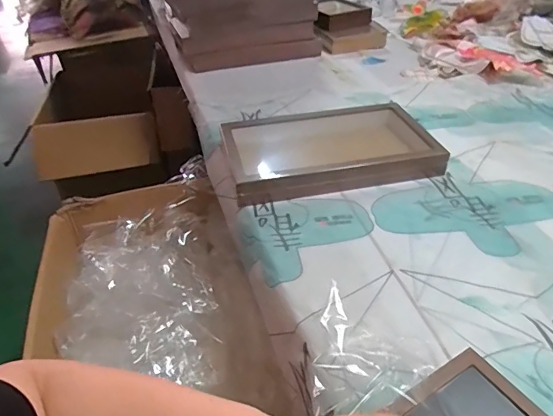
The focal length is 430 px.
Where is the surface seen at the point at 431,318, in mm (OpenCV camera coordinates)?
(178, 127, 496)

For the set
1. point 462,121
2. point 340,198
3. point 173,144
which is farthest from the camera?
point 173,144

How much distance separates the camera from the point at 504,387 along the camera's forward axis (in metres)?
0.381

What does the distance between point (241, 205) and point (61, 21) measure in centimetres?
170.3

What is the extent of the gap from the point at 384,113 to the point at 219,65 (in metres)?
0.502

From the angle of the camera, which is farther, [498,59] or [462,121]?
[498,59]

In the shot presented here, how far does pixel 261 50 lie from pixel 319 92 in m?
0.261

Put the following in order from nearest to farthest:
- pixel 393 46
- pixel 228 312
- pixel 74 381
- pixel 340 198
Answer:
1. pixel 74 381
2. pixel 340 198
3. pixel 228 312
4. pixel 393 46

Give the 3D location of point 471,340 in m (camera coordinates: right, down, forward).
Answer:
(0.212, 0.144, 0.471)

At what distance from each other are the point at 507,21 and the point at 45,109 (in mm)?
1663

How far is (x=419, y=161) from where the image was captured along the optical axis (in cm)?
70.6

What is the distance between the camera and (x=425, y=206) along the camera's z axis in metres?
0.657

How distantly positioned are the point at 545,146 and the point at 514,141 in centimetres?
5.4

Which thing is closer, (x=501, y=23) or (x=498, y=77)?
(x=498, y=77)

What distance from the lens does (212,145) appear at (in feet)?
2.782

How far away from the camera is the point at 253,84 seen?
3.338 feet

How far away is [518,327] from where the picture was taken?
0.482 m

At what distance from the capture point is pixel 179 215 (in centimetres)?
83.2

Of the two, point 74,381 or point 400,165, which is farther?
point 400,165

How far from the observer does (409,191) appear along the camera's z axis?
0.685 m

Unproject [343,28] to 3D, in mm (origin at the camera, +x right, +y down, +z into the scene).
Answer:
(192, -514, 1238)

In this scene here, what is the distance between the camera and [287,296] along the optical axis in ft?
1.730

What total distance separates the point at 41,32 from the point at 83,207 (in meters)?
1.479
